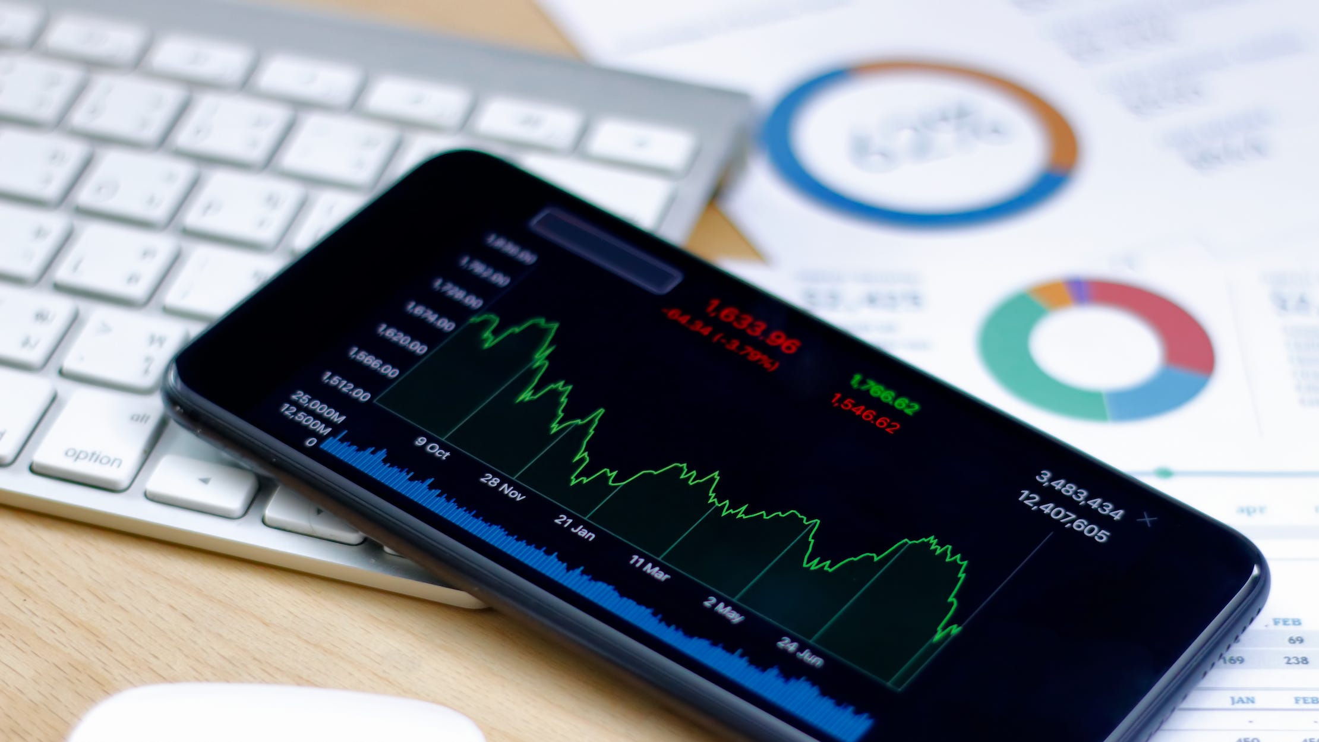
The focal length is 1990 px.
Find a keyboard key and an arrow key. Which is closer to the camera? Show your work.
Keyboard key: pixel (608, 187), depth ≈ 30.4 cm
Arrow key: pixel (202, 486), depth ≈ 26.4 cm
Compare the depths: 26.4 < 30.4
Closer to the camera: arrow key
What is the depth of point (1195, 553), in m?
0.249
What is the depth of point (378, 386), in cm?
26.4
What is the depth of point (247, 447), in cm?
26.0
